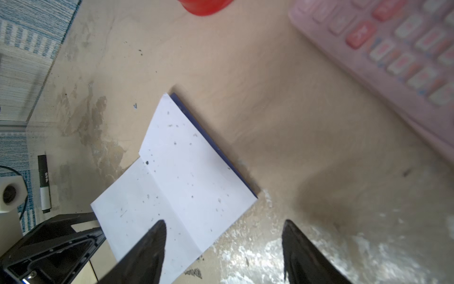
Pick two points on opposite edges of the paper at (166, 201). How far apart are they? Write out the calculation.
Real span ≈ 13.1 cm
Edge pixels: (131, 165), (210, 246)
Span in pixels = √((210 − 131)² + (246 − 165)²) = 113 px
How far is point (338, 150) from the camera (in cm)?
9.6
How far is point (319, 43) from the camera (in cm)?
9.3
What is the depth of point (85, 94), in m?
0.289
